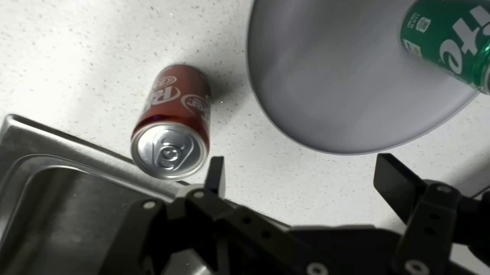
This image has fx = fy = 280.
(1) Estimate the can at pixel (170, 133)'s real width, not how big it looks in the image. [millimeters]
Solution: The physical width of the can at pixel (170, 133) comes out to 52 millimeters.
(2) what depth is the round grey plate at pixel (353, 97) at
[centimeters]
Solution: Along the camera's viewing axis, the round grey plate at pixel (353, 97) is 30.7 centimeters out.
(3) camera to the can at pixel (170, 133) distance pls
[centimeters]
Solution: In camera coordinates, the can at pixel (170, 133) has a depth of 19.2 centimeters.
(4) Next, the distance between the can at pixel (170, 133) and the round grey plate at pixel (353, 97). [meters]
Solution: The can at pixel (170, 133) and the round grey plate at pixel (353, 97) sit about 0.208 meters from each other.
